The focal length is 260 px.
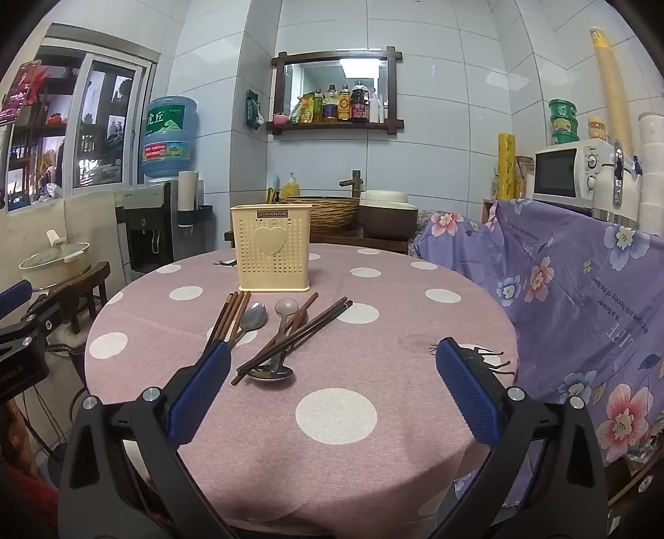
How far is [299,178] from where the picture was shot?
140.1cm

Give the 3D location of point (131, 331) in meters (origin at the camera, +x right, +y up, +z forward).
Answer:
(-0.297, -0.095, 0.283)

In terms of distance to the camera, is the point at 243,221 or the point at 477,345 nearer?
the point at 477,345

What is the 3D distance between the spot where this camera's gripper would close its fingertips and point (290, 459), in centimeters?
11.3

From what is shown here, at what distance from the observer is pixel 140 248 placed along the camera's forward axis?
955mm

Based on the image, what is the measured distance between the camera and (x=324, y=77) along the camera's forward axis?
120.3 cm

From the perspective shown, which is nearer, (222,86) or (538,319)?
(538,319)

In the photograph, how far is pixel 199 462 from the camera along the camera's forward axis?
0.426 ft

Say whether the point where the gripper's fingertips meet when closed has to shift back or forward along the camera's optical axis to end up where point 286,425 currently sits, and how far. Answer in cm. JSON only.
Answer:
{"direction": "forward", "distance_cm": 5.3}

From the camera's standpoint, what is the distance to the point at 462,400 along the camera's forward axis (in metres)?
0.079

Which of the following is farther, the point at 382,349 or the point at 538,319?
the point at 538,319

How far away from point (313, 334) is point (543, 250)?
82.2 cm

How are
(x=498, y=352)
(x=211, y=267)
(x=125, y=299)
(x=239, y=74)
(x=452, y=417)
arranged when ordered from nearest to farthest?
(x=452, y=417)
(x=498, y=352)
(x=125, y=299)
(x=211, y=267)
(x=239, y=74)

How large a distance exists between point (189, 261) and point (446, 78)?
1570 mm

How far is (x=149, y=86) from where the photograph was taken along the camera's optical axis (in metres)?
0.829

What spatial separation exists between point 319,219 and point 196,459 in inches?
37.70

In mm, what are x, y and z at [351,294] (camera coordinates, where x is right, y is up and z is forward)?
(34, -49, 458)

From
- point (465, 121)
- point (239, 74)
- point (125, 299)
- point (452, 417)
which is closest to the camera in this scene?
point (452, 417)

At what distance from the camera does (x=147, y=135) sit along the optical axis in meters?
0.802

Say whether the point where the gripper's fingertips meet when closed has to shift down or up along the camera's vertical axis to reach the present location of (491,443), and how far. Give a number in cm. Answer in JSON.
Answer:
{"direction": "down", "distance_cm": 1.7}

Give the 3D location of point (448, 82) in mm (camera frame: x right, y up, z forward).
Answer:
(669, 1069, 1068)

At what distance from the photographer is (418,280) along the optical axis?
0.539 meters

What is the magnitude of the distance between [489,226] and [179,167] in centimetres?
145.0

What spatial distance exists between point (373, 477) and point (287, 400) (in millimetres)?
108

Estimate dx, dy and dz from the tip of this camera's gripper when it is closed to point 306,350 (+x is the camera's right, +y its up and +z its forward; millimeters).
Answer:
(-32, -62, 162)

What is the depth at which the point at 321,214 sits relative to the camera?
3.330ft

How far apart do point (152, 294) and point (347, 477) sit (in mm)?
471
